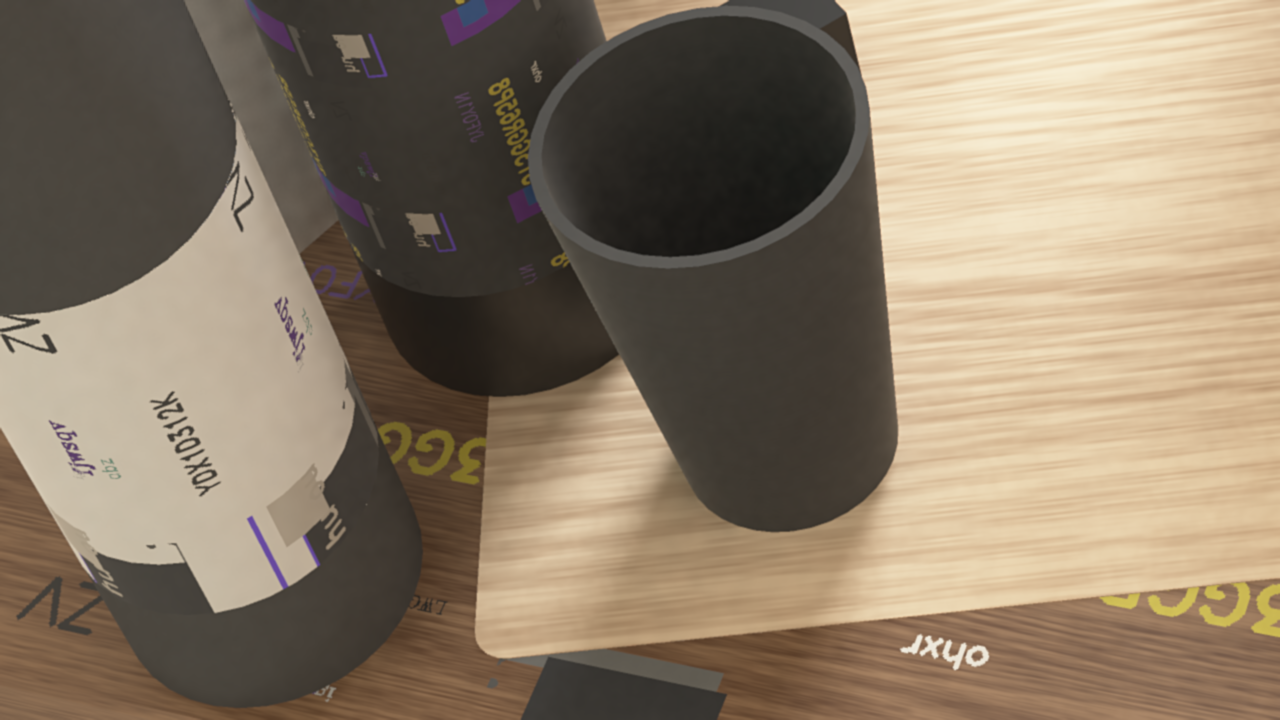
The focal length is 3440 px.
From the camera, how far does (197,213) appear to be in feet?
2.31

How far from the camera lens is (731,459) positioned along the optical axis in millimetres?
788

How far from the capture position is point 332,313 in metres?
0.89

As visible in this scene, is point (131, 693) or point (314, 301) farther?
point (131, 693)

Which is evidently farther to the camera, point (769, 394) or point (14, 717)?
point (14, 717)

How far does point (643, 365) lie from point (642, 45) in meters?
0.07

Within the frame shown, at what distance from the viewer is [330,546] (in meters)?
0.79

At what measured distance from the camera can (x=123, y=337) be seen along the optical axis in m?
0.71

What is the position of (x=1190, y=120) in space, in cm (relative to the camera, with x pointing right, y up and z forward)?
(13.9, 6.0, 86.6)

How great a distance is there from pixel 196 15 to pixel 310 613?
15.1 centimetres

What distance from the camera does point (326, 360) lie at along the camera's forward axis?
768mm

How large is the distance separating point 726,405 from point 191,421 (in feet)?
0.39

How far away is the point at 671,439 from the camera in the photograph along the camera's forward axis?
2.617 feet

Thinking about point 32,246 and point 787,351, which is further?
point 787,351

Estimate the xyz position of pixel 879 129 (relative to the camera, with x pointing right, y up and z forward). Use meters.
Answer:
(0.062, 0.059, 0.886)

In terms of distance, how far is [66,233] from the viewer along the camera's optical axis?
684 mm

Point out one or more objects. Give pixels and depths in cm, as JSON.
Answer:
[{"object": "cup", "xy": [761, 315], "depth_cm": 73.8}]

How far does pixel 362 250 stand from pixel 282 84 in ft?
0.18
